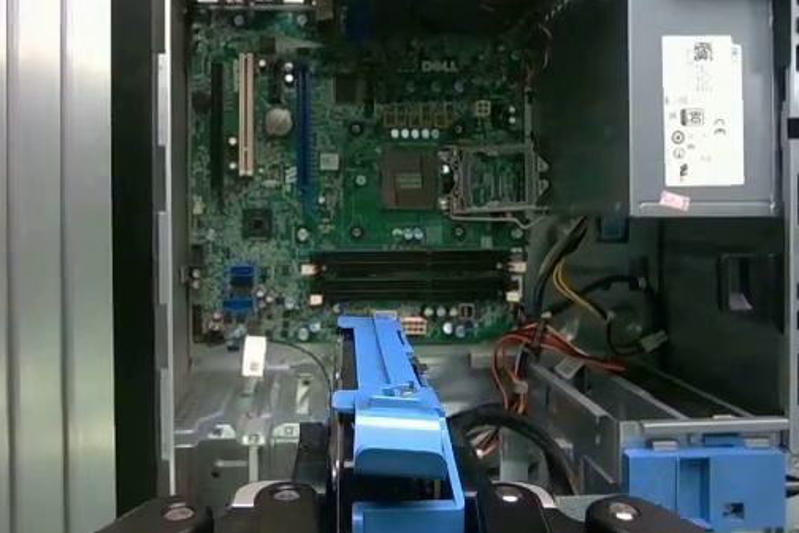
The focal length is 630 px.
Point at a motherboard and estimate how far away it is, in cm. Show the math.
Position in the image: (367, 181)
Opposite edges: (191, 175), (542, 177)
Size in the image = sqrt((542 - 191)**2 + (177 - 175)**2) = 351 px
Actual size ~ 24.7 cm
Depth = focal length * actual size / size in the image = 630 * 24.7 / 351 = 44.3 cm
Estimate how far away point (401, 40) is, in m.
0.456
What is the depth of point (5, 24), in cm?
46.0
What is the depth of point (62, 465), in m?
0.465
